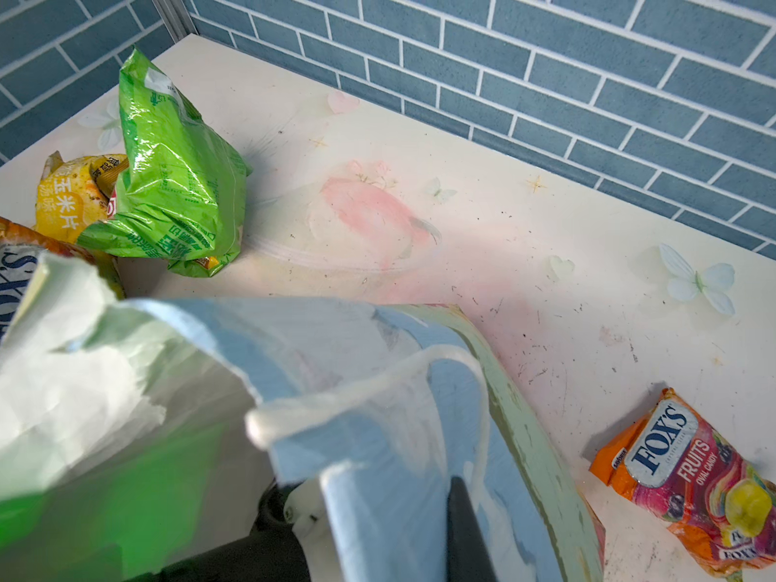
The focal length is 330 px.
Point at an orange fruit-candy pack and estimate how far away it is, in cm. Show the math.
Pixel: (668, 465)
Opposite edges: (671, 532), (733, 448)
Apparent span = √((733 − 671)² + (532 − 448)²) = 104 px
True span ≈ 9.5 cm
Distance = focal length × true span ÷ apparent span = 330 × 9.5 ÷ 104 = 30.1 cm
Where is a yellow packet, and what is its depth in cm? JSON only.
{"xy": [76, 186], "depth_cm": 36.5}
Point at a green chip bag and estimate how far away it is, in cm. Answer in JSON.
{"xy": [176, 218], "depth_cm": 32.1}
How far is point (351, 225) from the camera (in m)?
0.44
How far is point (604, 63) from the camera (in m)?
0.40
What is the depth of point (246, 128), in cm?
50.0
